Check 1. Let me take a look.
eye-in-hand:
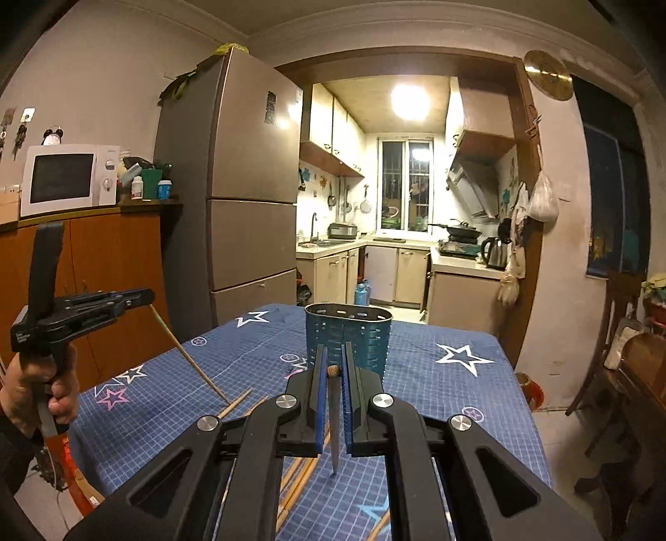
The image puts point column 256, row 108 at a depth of 88 cm.
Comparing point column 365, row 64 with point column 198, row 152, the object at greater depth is point column 365, row 64.
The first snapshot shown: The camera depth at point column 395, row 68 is 117 cm.
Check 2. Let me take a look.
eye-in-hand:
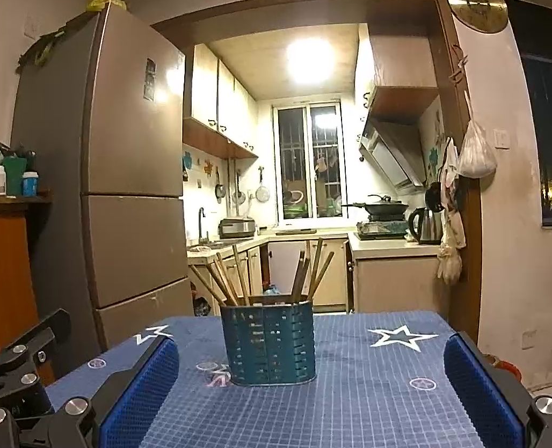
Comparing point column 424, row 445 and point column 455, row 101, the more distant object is point column 455, row 101.
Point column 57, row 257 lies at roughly 94 cm from the camera.
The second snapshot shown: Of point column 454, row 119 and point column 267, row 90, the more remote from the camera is point column 267, row 90.
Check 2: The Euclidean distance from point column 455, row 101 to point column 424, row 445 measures 148 cm.
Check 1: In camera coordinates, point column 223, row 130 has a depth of 78 cm.
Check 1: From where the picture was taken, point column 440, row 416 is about 35 cm away.
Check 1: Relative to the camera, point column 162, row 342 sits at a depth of 91 cm.
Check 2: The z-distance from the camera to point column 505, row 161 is 123 cm.
